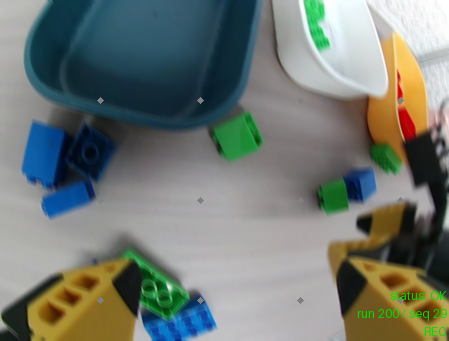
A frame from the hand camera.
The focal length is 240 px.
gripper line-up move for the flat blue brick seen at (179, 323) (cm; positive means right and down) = [-5, 12]
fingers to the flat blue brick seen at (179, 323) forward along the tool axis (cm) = 3
